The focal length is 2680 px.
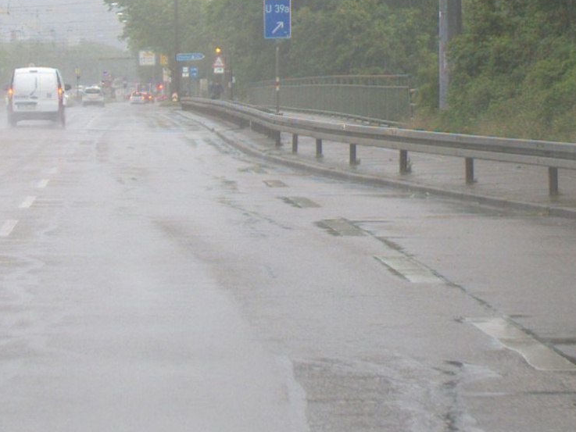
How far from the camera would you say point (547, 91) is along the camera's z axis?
171ft

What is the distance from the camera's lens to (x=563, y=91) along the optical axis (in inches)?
1929

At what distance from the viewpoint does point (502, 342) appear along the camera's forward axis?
15.9m

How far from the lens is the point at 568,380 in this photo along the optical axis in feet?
46.3

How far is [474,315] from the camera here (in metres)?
17.8

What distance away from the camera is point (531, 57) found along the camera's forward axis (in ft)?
181

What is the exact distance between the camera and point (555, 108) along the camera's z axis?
159ft

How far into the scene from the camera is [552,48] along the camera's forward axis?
2169 inches

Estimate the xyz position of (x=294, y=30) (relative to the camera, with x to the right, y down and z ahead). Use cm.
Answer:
(15, -415, 6043)

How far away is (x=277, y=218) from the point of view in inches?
2391

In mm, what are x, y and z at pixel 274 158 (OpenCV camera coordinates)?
(-302, -1297, 60649)

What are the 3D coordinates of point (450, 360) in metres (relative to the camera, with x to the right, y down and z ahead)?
(0.91, 0.80, 15.06)
